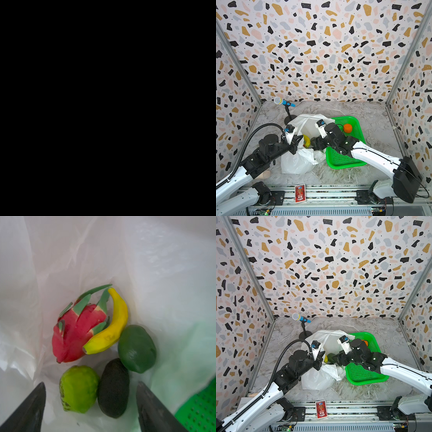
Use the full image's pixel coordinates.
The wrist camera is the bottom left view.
If the hand keeps moving straight where it points, how far until the fingertips are level with the bumpy light-green fruit seen at (78, 388)? 7.9cm in the pointing direction.
if the hand moves 20cm straight ahead, does it still fall short of the dragon fruit seen at (74, 336)
(Y/N) N
I want to know how far the green avocado seen at (136, 348) is from the camera. 21.2cm, roughly.
